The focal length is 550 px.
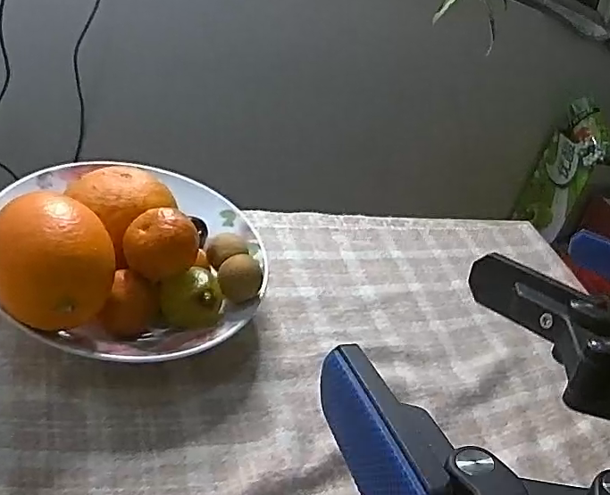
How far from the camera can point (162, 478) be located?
0.239m

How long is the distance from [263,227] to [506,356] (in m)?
0.210

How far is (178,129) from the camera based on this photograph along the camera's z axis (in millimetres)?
660

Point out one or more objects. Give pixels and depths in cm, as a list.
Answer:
- small mandarin (158, 243): 26.6 cm
- white flowered bowl (200, 340): 27.4 cm

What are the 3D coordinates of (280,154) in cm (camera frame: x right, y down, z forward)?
(-3.1, -12.5, 74.3)

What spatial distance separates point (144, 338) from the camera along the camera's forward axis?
276 mm

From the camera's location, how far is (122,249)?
0.273 m

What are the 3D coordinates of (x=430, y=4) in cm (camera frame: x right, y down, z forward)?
(18.5, -31.4, 67.9)

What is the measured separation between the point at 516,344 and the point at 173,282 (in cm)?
26.9

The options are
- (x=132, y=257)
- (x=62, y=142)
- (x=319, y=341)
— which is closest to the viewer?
(x=132, y=257)

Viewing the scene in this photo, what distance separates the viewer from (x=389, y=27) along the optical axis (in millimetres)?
678

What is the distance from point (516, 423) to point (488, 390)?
0.101 feet

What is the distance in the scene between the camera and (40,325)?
0.750ft

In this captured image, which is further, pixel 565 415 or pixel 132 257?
pixel 565 415

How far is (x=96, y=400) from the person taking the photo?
25.8 centimetres

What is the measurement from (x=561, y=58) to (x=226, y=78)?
23.03 inches

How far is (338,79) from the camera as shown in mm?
701

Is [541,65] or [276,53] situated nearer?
[276,53]
